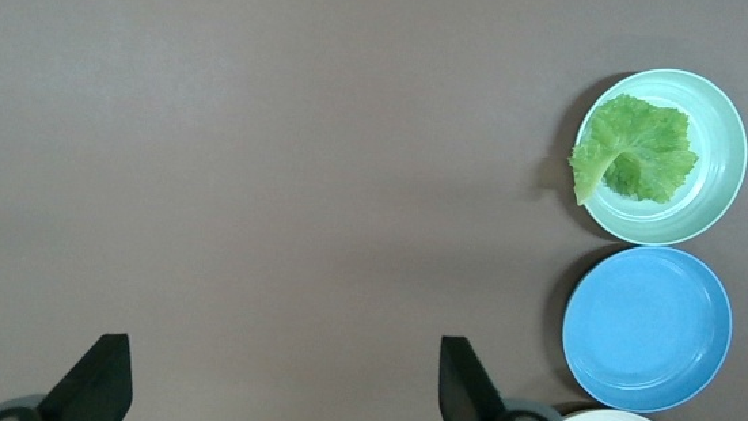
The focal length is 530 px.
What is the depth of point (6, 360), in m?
0.604
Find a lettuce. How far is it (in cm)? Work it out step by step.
Location: (633, 151)
Edges: (633, 97), (633, 198)
Size in pixels = 198 − 97 = 101 px
True size ≈ 11.6 cm
Depth = focal length × true size ÷ size in pixels = 530 × 11.6 ÷ 101 = 60.9 cm
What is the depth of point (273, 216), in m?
0.600
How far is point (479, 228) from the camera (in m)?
0.609
